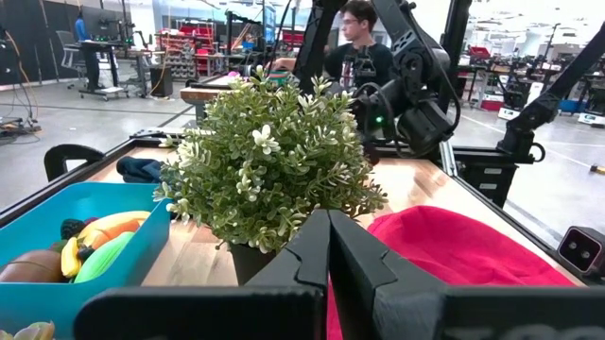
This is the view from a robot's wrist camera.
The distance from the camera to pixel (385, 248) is 7 cm.
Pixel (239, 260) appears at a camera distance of 28 cm.
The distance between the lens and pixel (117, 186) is 40 cm.
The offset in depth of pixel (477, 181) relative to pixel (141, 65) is -387 cm.
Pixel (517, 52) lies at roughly 402 cm from the camera.
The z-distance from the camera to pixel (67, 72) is 476 cm.
